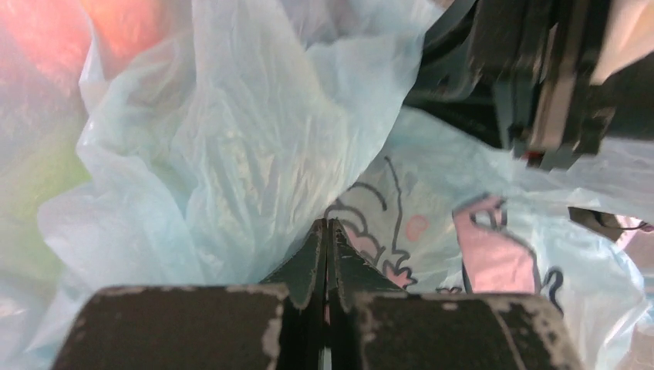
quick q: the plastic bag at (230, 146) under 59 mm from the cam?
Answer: No.
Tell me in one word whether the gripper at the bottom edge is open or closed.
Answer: Closed
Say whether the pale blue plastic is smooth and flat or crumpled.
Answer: Crumpled
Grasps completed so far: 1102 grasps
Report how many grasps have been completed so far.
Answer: 1102 grasps have been completed so far.
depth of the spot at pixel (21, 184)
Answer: 172 mm.
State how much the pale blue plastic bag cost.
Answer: Can't tell from the photo
